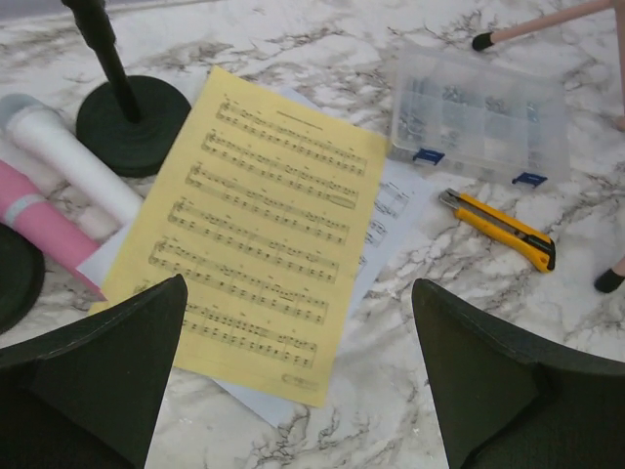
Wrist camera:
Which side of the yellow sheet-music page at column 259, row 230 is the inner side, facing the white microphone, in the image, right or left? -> left
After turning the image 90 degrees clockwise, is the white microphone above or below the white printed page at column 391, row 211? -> above
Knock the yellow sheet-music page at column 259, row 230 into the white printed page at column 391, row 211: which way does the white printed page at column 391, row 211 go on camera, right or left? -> right
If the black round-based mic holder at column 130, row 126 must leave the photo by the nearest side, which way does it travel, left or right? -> left
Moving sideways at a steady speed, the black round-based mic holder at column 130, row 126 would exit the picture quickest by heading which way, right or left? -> left
